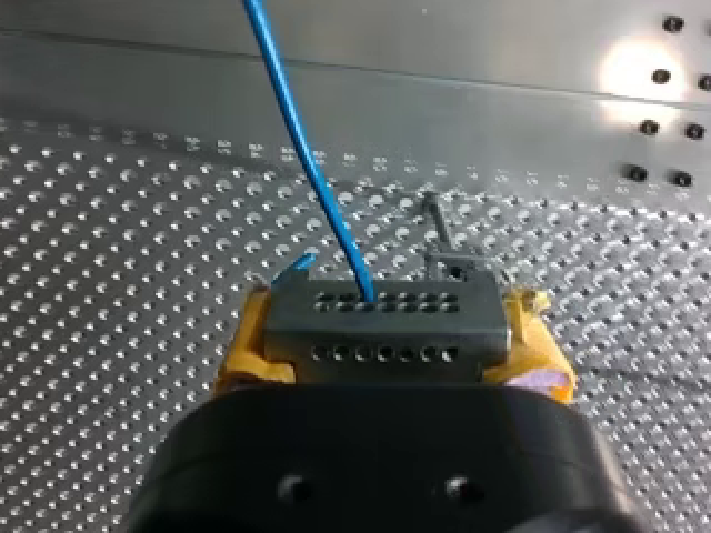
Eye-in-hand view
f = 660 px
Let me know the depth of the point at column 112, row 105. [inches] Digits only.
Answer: 16.7
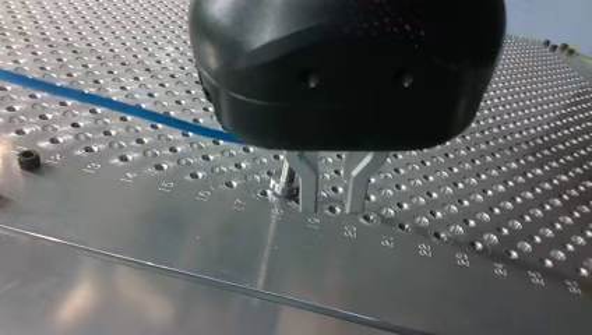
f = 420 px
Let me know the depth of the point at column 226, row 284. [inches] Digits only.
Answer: 7.1
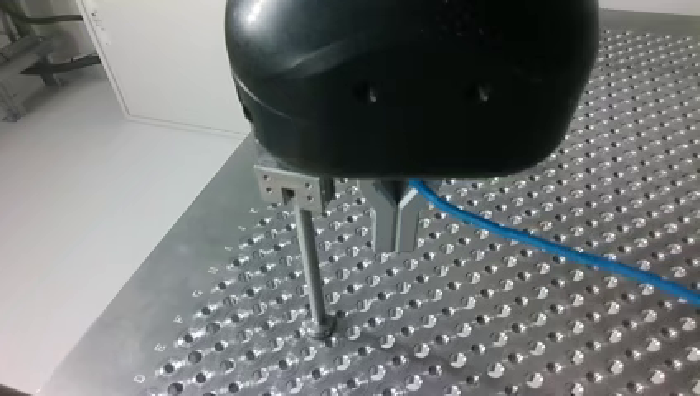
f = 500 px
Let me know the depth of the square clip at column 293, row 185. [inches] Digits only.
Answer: 8.3
